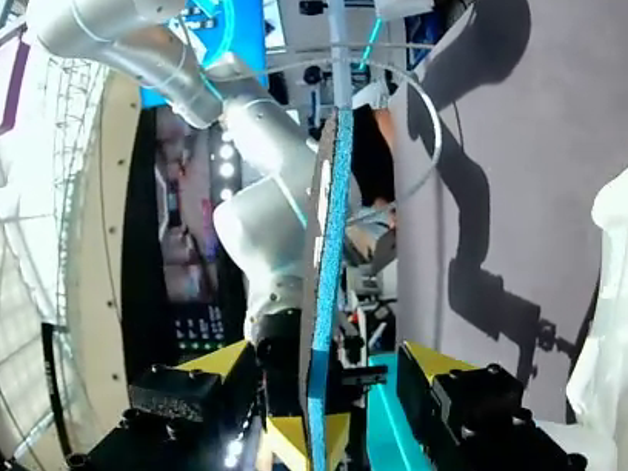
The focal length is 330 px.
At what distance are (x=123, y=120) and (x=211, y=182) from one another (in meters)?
2.054

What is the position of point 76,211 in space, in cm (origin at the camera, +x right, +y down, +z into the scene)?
(-416.9, -35.8, 458.0)

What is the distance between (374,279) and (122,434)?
258.8cm

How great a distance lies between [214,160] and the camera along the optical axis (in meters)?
5.738

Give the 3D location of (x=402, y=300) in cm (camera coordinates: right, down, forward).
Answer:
(25.9, 19.5, 92.3)

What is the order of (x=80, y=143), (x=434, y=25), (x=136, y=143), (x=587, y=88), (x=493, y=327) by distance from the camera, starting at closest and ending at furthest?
(x=587, y=88)
(x=493, y=327)
(x=434, y=25)
(x=80, y=143)
(x=136, y=143)

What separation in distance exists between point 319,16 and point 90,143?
438.1cm

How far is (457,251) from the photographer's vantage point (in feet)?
1.729

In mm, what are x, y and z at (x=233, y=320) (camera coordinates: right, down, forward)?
(-1486, 1570, 5715)

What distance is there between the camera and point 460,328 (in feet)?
1.701

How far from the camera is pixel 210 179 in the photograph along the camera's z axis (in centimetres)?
573.3

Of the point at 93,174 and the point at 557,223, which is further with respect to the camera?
the point at 93,174

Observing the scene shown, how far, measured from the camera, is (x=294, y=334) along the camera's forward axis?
0.252 m

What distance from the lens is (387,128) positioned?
1.233 m

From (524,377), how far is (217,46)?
156.9 cm

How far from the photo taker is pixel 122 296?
4.773m

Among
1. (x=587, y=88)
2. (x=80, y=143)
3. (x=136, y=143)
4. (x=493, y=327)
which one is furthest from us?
(x=136, y=143)

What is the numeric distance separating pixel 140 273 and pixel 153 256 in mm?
412

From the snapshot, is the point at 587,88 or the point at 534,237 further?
the point at 534,237

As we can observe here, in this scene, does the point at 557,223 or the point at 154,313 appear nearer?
the point at 557,223

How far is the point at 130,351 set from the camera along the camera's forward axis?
4.845 meters

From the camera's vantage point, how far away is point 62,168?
433.0 centimetres

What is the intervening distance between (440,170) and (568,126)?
0.351 metres
